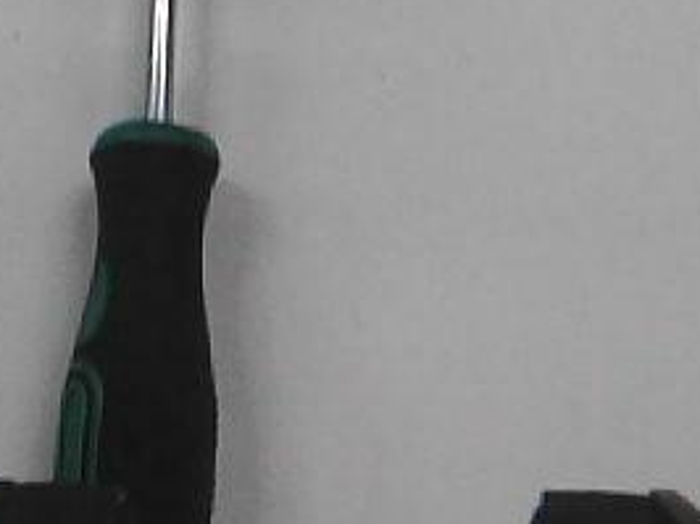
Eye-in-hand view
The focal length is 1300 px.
How long would a straight line from the spot at pixel (338, 251) to the spot at pixel (511, 188) be? Use cm. 3.9
How long would a straight line from the spot at pixel (332, 464) to the spot at pixel (196, 146) be? Use cm. 7.0
How far away from the viewer does the spot at pixel (275, 325) sit? Use cm. 26.9
what depth is the spot at pixel (672, 185) at
Use cm. 27.4
